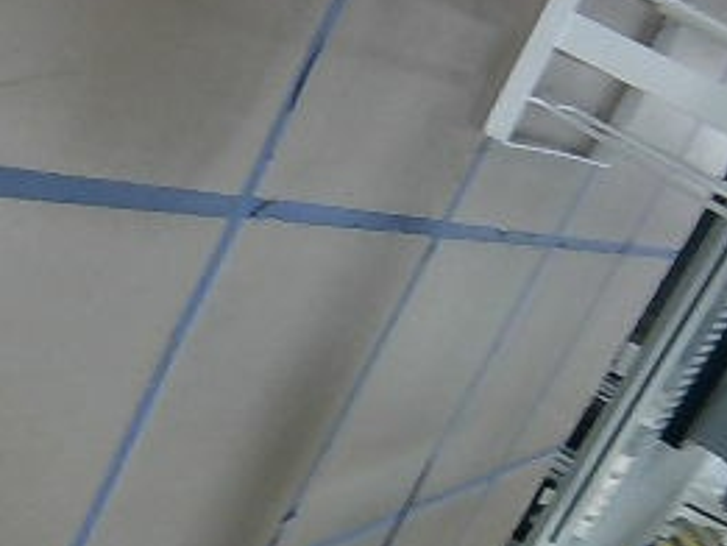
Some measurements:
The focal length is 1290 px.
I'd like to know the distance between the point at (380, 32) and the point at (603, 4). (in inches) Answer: approx. 10.4 inches
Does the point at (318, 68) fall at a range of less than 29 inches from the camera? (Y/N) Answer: Y
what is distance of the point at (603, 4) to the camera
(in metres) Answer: approx. 0.778 metres
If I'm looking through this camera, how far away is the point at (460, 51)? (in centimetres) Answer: approx. 63.7 centimetres
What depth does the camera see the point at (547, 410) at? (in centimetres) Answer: approx. 129.0 centimetres
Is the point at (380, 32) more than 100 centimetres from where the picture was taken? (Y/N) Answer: N
